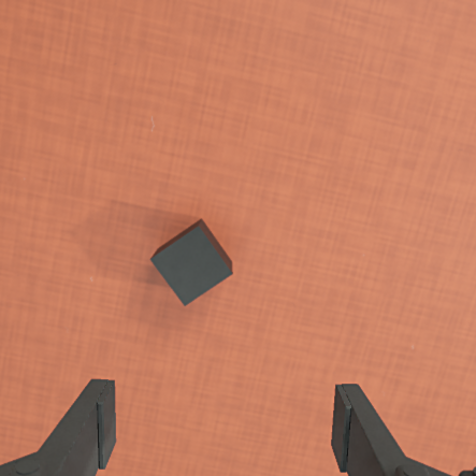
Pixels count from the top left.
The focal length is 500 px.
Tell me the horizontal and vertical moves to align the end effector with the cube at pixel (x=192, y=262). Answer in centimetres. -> Left 1.7 centimetres / up 2.6 centimetres
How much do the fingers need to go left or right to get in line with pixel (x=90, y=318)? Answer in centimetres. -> Left 7.7 centimetres
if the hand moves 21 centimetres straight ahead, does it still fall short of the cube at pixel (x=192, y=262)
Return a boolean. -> False
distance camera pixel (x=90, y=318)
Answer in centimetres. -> 28.2 centimetres
